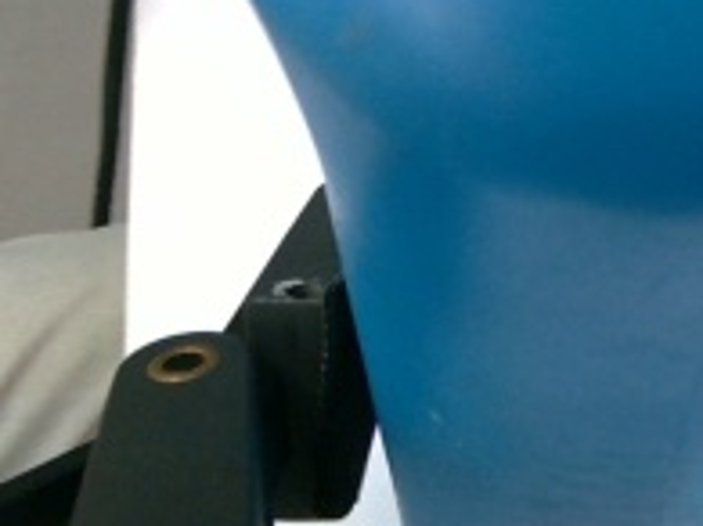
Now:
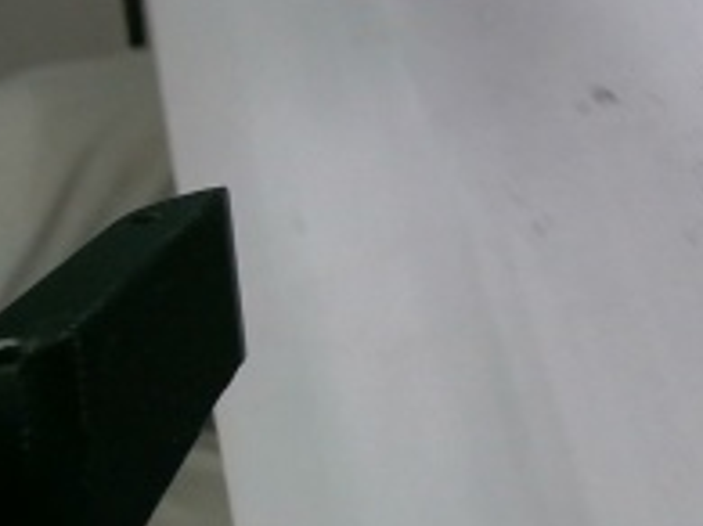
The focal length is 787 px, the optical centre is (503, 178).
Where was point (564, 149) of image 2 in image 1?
hidden
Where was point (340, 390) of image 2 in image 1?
out of view
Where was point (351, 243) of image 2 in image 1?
hidden
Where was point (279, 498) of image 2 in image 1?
out of view
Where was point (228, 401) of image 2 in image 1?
out of view
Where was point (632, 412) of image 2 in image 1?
out of view
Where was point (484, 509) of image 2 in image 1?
out of view
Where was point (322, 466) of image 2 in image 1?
out of view
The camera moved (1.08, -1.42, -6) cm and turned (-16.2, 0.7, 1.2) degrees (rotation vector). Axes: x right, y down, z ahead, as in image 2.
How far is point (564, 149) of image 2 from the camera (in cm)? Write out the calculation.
In image 1: hidden, so can't triangulate
Estimated depth ≈ 29.2 cm
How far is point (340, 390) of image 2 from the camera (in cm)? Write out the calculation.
In image 1: out of view, so can't triangulate
Estimated depth ≈ 25.4 cm
